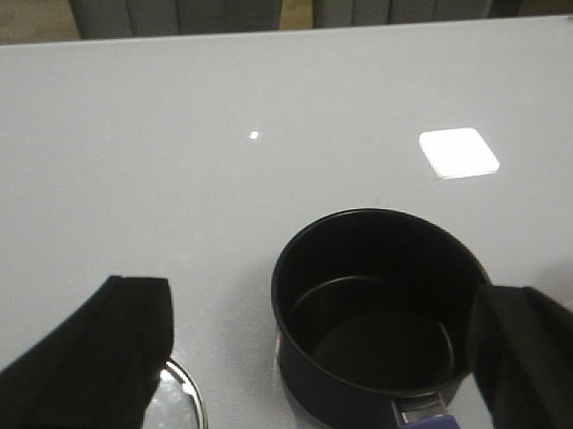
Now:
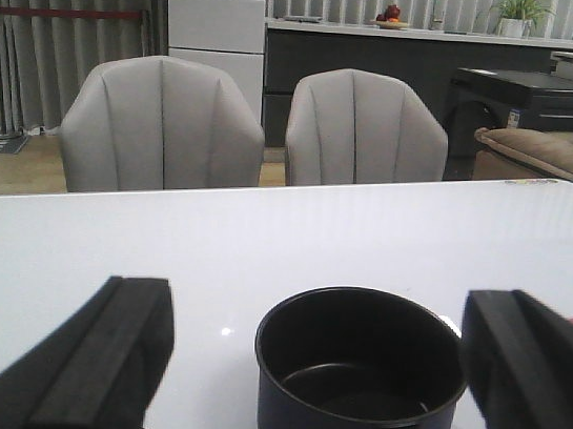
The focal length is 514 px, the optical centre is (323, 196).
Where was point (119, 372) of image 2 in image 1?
on the gripper
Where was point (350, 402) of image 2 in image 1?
[369, 320]
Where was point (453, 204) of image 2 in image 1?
[502, 54]
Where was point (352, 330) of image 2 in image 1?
[375, 249]
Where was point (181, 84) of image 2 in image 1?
out of view
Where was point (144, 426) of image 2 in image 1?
hidden
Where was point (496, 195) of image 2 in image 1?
[554, 39]
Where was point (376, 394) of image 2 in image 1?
[396, 312]
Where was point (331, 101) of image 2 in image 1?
out of view
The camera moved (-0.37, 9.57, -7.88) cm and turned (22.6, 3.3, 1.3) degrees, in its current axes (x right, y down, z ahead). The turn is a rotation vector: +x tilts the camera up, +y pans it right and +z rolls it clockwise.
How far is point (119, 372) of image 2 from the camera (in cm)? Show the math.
Same point in image 1: it moves with the camera, so can't triangulate
Depth ≈ 7.7 cm
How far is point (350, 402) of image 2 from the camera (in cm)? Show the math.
Same point in image 1: (369, 320)
Lens distortion: small
With the camera's turn undone = (369, 320) rotated by (-22.6, -3.3, -1.3) degrees = (351, 569)
Shift in y = 569 - 402 = 167 px
Pixels from centre = 569 - 196 = 373 px
Depth = (focal length * move down - pixels from centre * move ahead) / shift = (514 * 9.57 - 373 * (-7.88)) / 167 = (4918.98 - (-2939.24)) / 167 = 7858.22 / 167 = 47.1 cm
